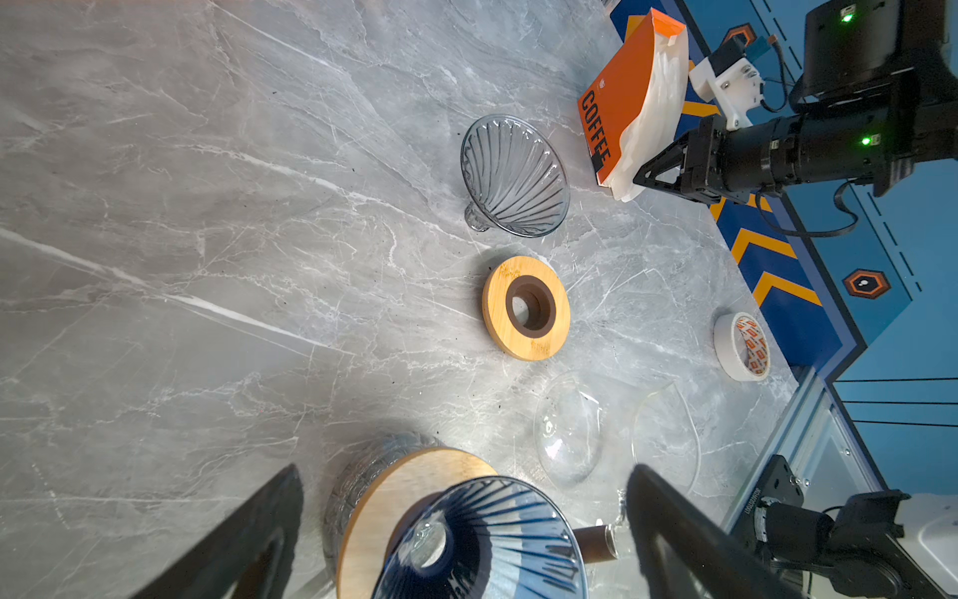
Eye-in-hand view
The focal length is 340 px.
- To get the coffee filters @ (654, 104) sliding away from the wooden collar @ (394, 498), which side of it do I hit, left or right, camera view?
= left
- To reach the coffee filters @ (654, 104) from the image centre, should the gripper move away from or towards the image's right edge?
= towards
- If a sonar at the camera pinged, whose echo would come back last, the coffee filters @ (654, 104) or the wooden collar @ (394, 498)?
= the coffee filters
